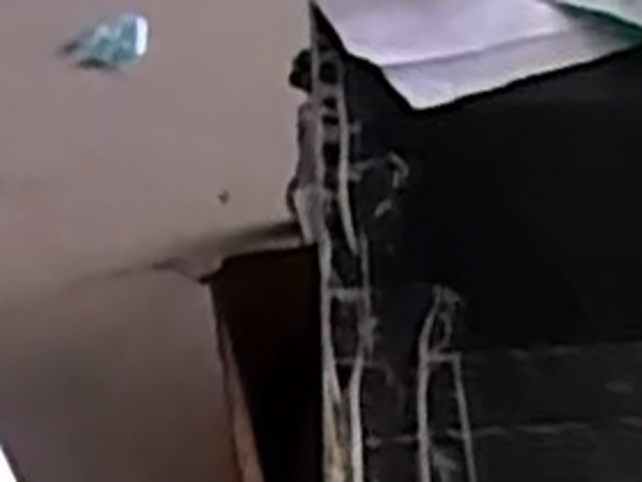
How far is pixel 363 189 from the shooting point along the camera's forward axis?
71.2cm

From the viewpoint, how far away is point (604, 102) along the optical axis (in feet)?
2.390

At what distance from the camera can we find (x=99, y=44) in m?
2.246

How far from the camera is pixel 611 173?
2.350 feet

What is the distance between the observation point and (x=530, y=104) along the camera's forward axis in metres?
0.735

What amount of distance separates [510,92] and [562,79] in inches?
0.94

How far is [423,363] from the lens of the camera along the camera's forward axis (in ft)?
2.036

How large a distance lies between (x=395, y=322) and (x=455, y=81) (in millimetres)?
148

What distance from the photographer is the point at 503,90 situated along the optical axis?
0.740 metres

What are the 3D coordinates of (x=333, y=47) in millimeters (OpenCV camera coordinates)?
(6, -89, 778)

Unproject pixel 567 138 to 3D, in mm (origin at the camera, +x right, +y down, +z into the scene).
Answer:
(106, -44, 726)

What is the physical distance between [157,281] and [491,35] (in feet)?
4.170

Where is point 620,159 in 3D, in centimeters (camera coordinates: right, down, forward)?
(12.7, -3.5, 71.5)

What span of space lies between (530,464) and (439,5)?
0.914 ft

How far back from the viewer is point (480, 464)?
0.588m

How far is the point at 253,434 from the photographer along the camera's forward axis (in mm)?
1184

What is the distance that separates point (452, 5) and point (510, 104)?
7.2cm
